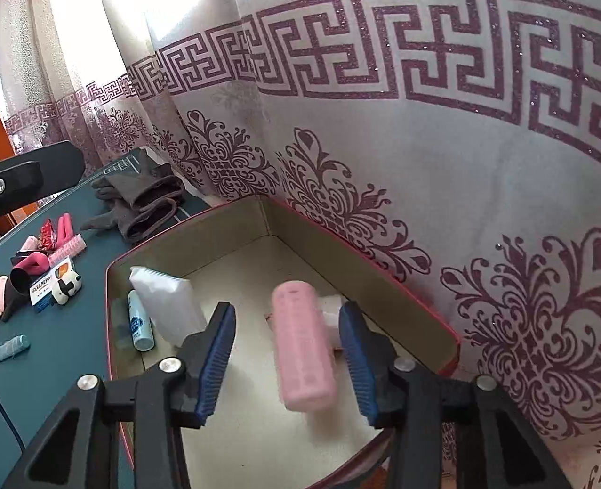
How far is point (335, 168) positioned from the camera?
15.7cm

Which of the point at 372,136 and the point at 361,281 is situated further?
the point at 361,281

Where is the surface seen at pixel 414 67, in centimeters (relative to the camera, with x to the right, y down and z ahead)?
(4.6, -6.9, 9.2)

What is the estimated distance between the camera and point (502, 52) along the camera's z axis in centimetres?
6.3

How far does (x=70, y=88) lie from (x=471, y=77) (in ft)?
2.760

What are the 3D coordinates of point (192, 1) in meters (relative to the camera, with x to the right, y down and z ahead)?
(-0.081, -0.187, 0.152)

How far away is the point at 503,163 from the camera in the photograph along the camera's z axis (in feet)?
0.288

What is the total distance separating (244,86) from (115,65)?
0.631 m

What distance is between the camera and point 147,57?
24.3 centimetres

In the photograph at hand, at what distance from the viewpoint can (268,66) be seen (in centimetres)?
13.2

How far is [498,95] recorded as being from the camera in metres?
0.074

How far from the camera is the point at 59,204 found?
49.5 centimetres

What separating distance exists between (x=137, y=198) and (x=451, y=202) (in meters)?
0.365

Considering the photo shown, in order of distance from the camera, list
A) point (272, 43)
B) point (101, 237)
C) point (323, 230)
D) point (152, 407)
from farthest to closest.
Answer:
point (101, 237) > point (323, 230) > point (272, 43) > point (152, 407)

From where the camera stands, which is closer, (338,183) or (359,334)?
(359,334)

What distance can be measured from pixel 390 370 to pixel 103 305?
0.322 m

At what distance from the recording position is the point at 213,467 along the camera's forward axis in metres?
0.142

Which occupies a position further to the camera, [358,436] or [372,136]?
[358,436]

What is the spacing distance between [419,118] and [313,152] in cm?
7.0

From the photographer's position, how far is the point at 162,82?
0.901ft

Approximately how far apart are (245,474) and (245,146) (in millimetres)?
267

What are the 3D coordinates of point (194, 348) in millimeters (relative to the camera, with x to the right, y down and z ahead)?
(-33, 33, 81)

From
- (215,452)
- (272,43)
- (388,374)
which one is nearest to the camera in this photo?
(388,374)
